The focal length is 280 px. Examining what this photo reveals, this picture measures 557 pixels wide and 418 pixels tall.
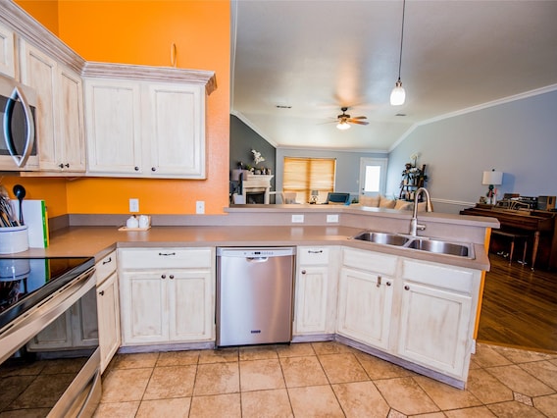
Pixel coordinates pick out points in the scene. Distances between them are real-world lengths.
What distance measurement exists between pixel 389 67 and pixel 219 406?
445 cm

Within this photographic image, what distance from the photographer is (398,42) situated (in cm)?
329

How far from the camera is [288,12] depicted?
2.75m

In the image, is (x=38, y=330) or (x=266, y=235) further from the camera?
(x=266, y=235)

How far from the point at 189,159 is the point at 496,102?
20.7ft

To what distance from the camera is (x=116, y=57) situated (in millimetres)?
2428

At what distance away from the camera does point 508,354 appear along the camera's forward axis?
233 centimetres

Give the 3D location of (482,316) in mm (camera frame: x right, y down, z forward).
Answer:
(2150, 1129, 2970)

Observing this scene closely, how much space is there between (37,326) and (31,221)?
3.09 feet

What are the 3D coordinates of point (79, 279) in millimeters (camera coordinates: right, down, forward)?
(-1045, 369, 1472)

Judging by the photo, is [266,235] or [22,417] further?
[266,235]

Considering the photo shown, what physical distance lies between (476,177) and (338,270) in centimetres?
554

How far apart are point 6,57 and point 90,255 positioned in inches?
43.0

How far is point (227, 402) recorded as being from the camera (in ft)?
5.73

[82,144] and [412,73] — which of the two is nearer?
[82,144]

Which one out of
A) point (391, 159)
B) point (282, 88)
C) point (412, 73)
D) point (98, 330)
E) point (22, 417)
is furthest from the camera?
point (391, 159)

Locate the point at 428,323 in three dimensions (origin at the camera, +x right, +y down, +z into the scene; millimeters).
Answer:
(1039, 794, 1960)

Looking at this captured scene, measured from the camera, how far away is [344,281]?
7.45 feet

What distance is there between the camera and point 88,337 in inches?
60.8

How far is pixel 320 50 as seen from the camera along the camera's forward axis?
358 cm

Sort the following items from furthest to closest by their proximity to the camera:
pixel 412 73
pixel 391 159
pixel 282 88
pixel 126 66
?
pixel 391 159 > pixel 282 88 > pixel 412 73 > pixel 126 66

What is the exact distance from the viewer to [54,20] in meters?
2.27

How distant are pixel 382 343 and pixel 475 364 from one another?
755mm
